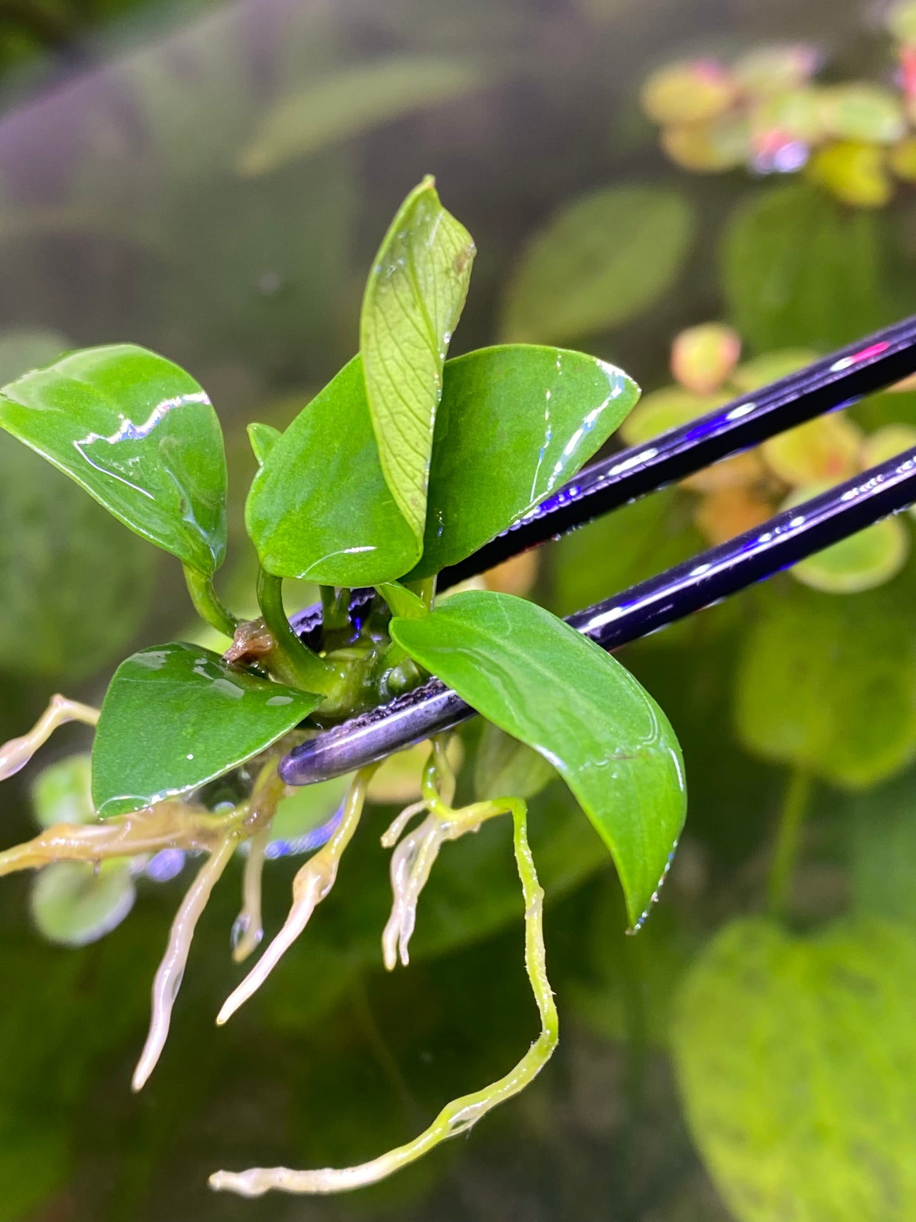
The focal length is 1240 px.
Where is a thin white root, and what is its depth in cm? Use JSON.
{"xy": [459, 1107], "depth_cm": 8.1}
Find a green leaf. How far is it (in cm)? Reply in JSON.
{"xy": [413, 338], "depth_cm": 6.8}
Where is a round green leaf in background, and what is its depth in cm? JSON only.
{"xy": [598, 264], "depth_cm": 13.6}
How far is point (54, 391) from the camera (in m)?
0.076
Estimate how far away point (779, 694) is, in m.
0.108
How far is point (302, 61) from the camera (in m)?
0.161
